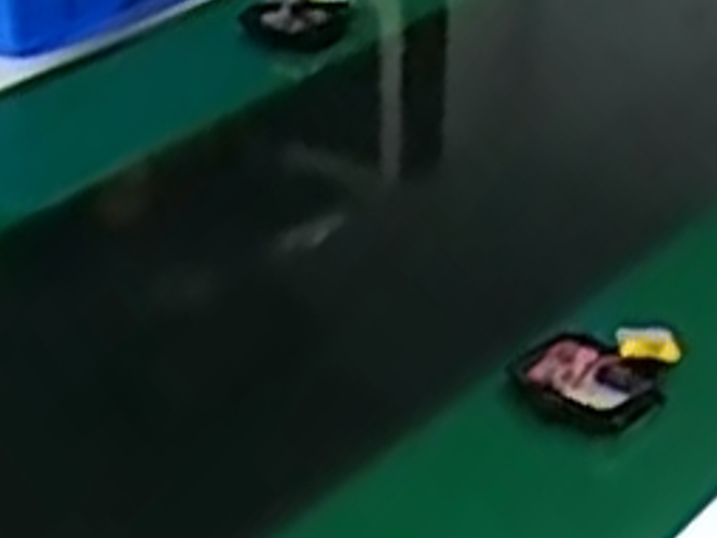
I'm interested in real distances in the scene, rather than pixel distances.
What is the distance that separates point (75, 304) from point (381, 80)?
1.137 metres

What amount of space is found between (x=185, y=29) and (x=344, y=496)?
0.274 metres

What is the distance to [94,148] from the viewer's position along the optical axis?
34.16 inches

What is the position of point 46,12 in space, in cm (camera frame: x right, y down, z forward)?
(-14.8, -12.2, 84.1)

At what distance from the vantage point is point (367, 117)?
9.152 ft

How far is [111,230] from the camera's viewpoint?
5.542 feet

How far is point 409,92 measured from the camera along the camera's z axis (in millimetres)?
2762

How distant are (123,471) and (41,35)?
1003 mm

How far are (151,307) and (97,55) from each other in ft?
3.120

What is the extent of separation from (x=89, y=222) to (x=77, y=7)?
83.4 centimetres

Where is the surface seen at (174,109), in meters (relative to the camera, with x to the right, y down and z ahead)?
(-0.090, -0.078, 0.870)

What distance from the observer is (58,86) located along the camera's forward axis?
85.2 centimetres

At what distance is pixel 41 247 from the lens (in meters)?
1.657

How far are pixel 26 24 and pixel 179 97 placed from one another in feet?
0.272

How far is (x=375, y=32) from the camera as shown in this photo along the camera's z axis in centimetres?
268.4

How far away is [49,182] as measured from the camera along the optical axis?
86.6cm

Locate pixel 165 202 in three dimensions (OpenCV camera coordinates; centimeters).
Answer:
(-18.5, -6.4, 171.3)

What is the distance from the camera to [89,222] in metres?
1.680
